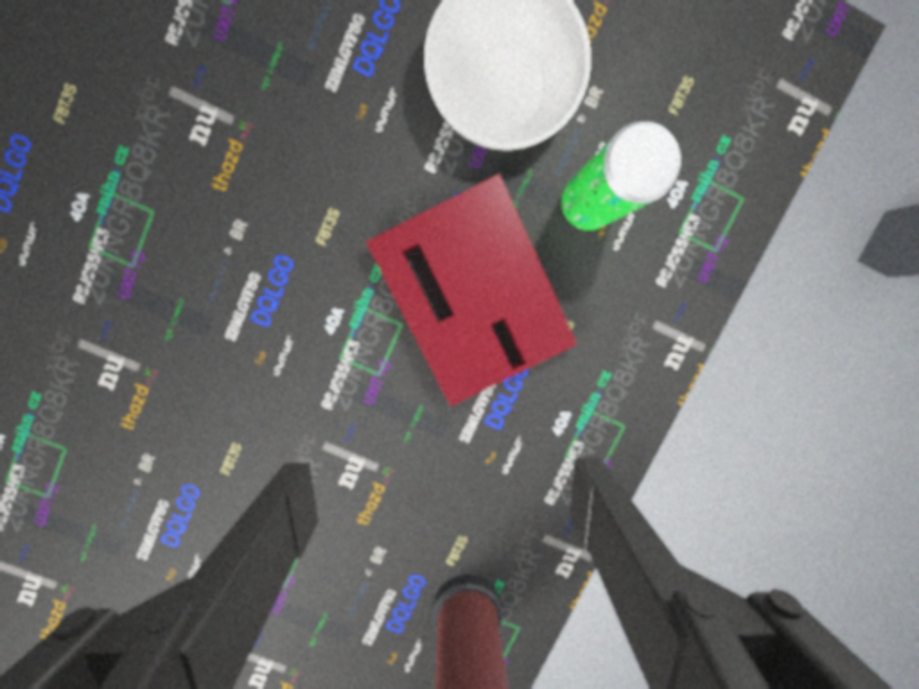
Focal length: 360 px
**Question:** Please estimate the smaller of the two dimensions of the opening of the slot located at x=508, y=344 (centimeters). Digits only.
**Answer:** 1.9

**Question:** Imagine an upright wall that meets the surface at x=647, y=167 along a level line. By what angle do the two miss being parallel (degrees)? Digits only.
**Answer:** 90

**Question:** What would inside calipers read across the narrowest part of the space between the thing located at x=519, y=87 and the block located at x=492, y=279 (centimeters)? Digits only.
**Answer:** 2.4

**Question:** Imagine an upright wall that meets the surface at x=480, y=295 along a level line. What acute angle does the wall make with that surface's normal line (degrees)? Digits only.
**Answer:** 0

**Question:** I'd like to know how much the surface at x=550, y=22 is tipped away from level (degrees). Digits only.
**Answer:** 53

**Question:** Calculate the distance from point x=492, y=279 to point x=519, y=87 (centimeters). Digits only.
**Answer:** 21.9

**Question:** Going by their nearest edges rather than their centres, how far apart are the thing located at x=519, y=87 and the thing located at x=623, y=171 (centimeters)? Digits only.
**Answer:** 4.6

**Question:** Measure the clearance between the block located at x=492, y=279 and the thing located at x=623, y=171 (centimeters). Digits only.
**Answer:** 5.5

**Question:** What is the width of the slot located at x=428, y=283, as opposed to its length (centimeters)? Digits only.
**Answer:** 2.2

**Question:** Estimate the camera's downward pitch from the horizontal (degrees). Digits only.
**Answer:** 83

